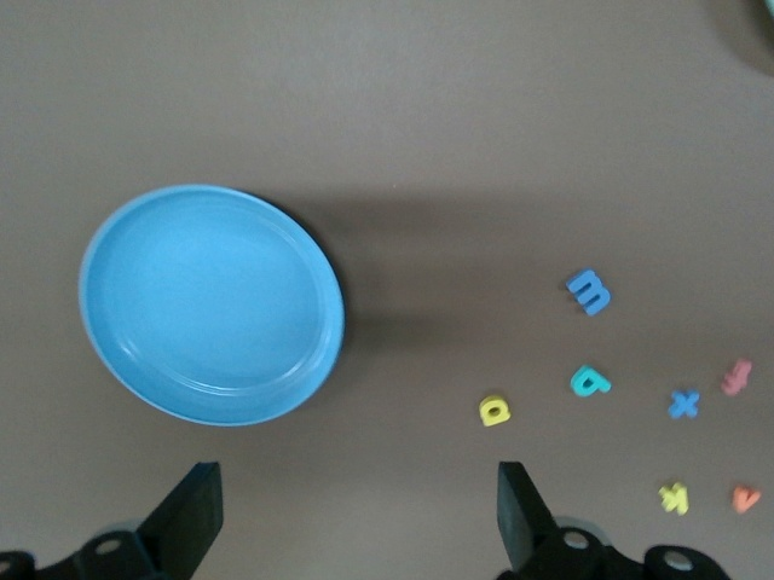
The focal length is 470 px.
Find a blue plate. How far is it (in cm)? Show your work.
Location: (211, 296)
Opposite edges: (89, 243), (333, 365)
Apparent size = sqrt((333 - 89)^2 + (365 - 243)^2) = 273 px
Physical size ≈ 20.0 cm
Depth = focal length * physical size / apparent size = 470 * 20.0 / 273 = 34.4 cm
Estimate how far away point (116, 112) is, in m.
0.33
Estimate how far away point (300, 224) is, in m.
0.36
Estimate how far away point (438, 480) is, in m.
0.45
